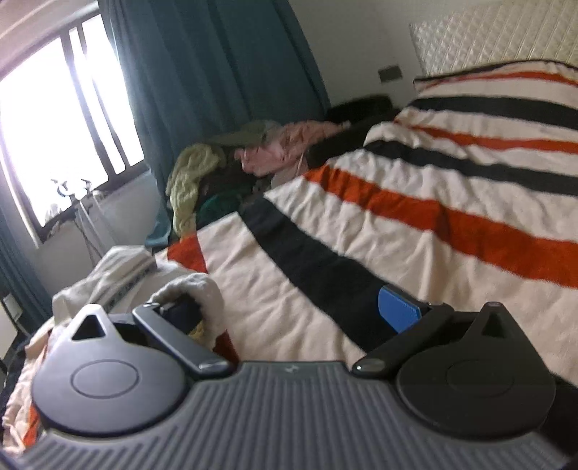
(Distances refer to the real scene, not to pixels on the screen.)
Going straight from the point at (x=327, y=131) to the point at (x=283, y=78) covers 0.73 m.
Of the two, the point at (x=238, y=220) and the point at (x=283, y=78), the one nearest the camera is the point at (x=238, y=220).
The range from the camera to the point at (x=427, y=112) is 0.84 m.
